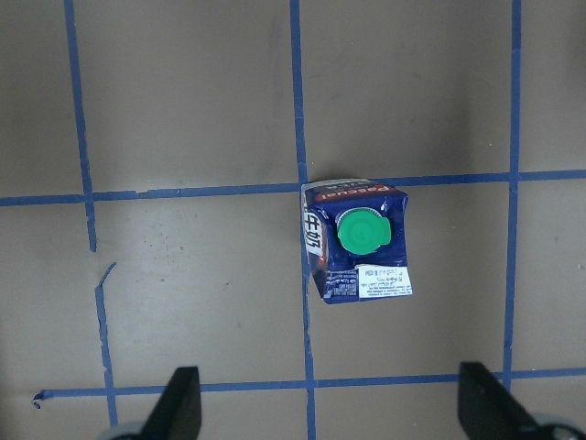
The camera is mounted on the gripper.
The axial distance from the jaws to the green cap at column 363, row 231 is 13.7cm.
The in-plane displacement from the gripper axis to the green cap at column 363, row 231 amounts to 3.4cm to the right and 3.5cm up.
